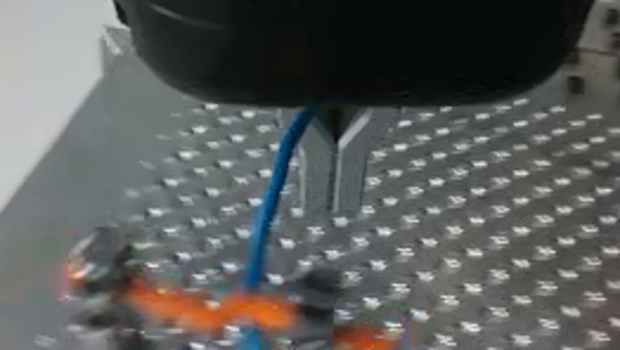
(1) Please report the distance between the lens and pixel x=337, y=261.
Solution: roughly 30.8 cm
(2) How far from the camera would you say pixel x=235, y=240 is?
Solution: roughly 30.5 cm
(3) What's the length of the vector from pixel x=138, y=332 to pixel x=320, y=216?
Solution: roughly 9.9 cm
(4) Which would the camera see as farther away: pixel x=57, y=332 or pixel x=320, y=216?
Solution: pixel x=320, y=216
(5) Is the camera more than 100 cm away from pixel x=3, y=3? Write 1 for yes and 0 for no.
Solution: 1
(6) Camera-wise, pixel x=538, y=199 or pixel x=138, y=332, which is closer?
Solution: pixel x=138, y=332
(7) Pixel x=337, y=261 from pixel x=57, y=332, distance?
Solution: roughly 11.6 cm
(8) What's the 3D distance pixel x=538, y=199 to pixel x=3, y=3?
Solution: roughly 155.4 cm
